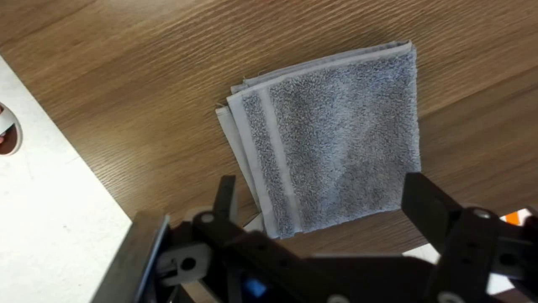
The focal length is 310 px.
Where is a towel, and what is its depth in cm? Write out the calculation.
Pixel: (320, 115)
Edges: (240, 164), (416, 118)
Size in pixels = √((416 − 240)² + (164 − 118)²) = 182 px
True size ≈ 16.6 cm
Depth = focal length × true size / size in pixels = 310 × 16.6 / 182 = 28.3 cm
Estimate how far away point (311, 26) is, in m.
0.274
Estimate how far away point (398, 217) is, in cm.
35.3
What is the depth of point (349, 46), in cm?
28.1
